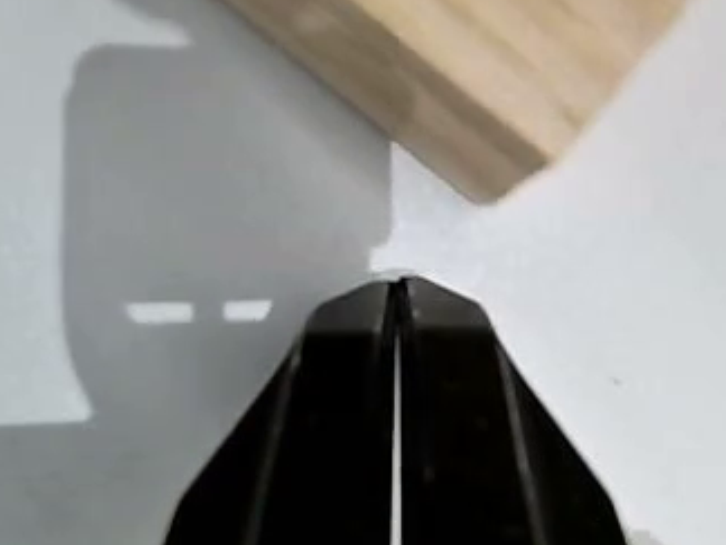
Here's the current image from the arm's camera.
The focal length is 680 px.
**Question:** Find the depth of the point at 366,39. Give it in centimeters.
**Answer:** It's 8.9 cm away.

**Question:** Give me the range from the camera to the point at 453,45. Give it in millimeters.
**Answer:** I'd estimate 85 mm.

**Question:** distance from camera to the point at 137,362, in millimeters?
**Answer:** Its depth is about 104 mm.

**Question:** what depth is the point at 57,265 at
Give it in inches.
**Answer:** 4.1 in, roughly.

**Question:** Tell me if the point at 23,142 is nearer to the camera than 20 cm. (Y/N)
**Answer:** Y

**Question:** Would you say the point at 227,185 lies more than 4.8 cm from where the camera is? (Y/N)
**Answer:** Y

